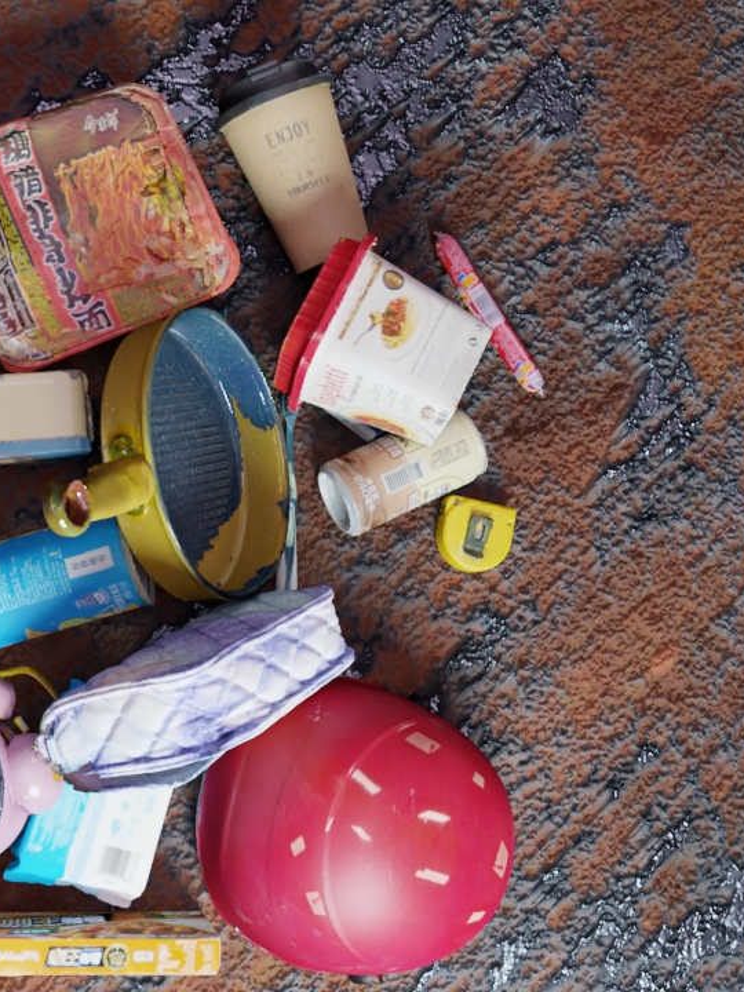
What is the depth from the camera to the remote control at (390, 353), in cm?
96.1
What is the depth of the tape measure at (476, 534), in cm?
96.2
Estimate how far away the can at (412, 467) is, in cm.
93.7
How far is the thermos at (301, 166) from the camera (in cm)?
92.7
